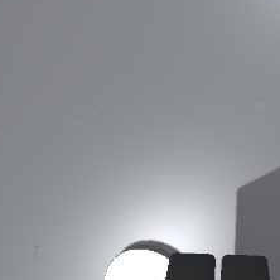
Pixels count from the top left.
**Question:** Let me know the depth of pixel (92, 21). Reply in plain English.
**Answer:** From the viewpoint of this photo, pixel (92, 21) is 11.0 cm away.

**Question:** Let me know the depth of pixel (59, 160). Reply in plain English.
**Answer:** From the viewpoint of this photo, pixel (59, 160) is 12.3 cm away.

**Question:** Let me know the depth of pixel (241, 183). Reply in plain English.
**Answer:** From the viewpoint of this photo, pixel (241, 183) is 10.3 cm away.

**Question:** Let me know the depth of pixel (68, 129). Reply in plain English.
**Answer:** From the viewpoint of this photo, pixel (68, 129) is 12.0 cm away.

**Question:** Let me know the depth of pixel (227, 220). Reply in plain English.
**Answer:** From the viewpoint of this photo, pixel (227, 220) is 10.7 cm away.

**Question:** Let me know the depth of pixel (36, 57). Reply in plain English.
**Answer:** From the viewpoint of this photo, pixel (36, 57) is 11.9 cm away.

